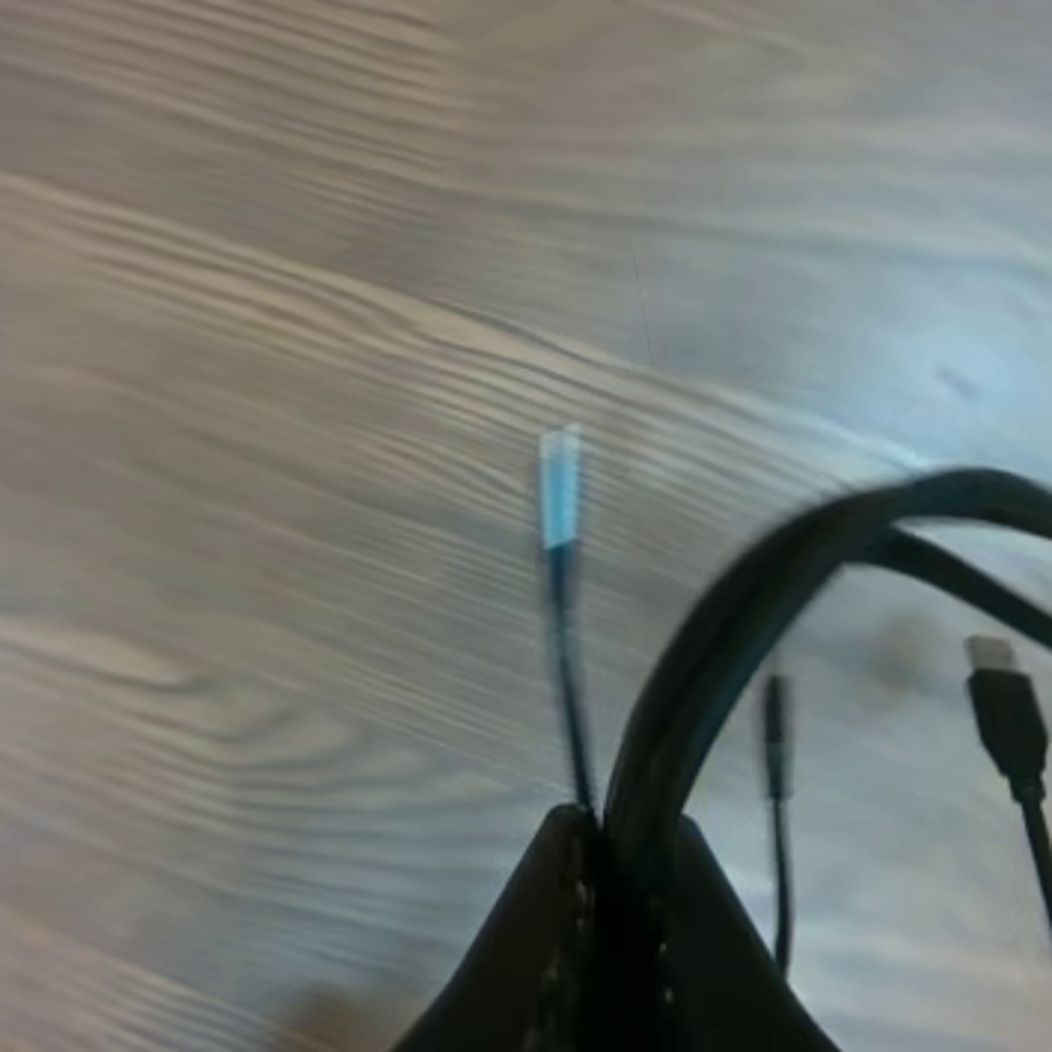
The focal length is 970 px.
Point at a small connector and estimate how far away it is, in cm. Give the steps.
Location: (1008, 720)
Edge pixels: (983, 637), (1035, 801)
Size in the image = √((1035 - 983)² + (801 - 637)²) = 172 px
True size ≈ 6.2 cm
Distance = focal length × true size / size in the image = 970 × 6.2 / 172 = 35.0 cm
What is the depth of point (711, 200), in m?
0.35
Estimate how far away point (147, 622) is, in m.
0.37
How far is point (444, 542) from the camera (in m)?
0.36
